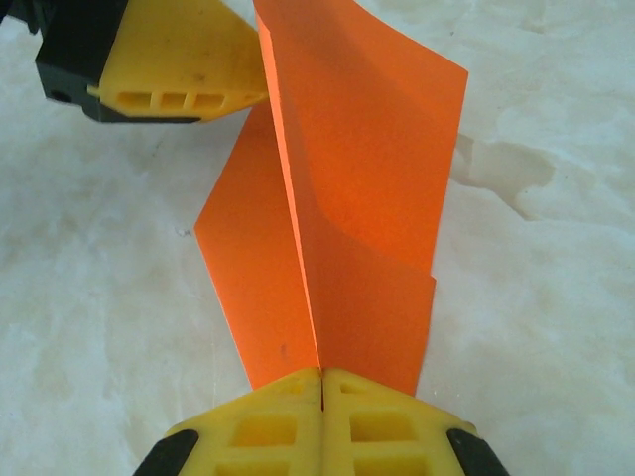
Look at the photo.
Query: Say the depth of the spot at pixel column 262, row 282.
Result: About 15 cm from the camera.
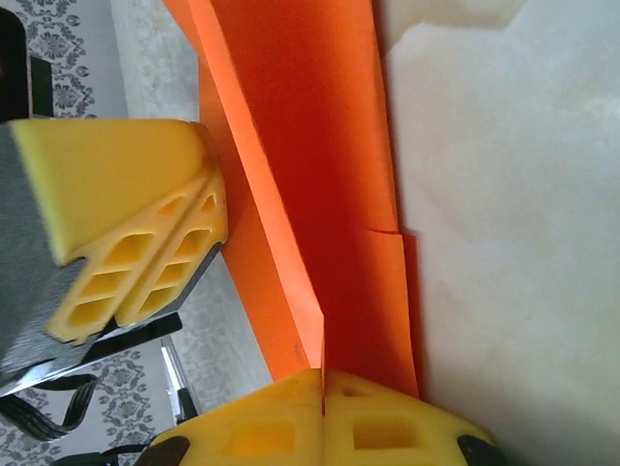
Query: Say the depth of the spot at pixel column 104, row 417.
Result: About 66 cm from the camera.
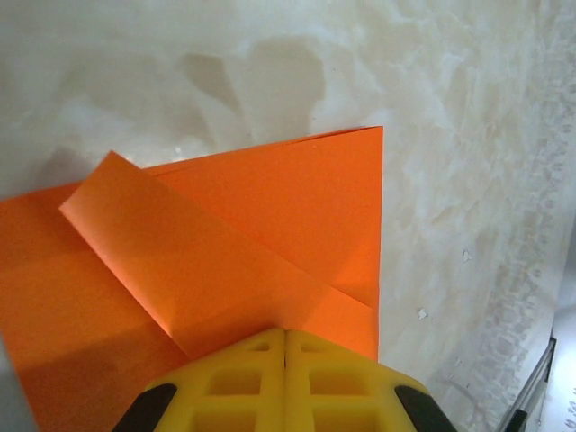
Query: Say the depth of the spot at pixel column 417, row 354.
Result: About 17 cm from the camera.
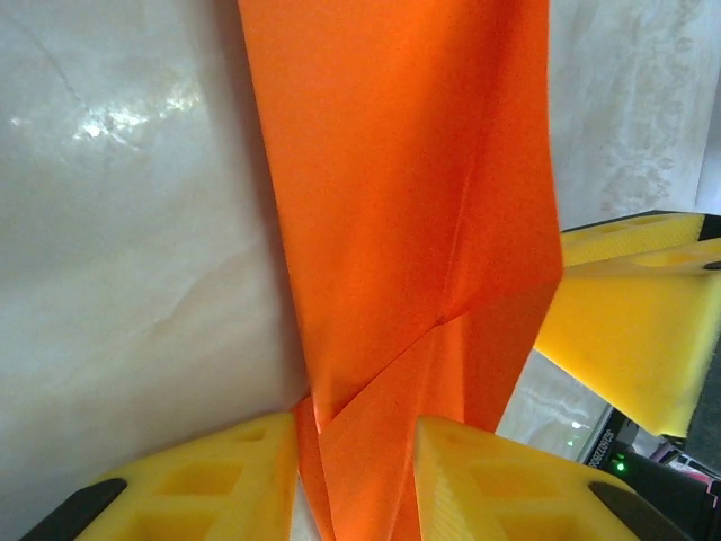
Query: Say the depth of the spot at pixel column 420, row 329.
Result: About 11 cm from the camera.
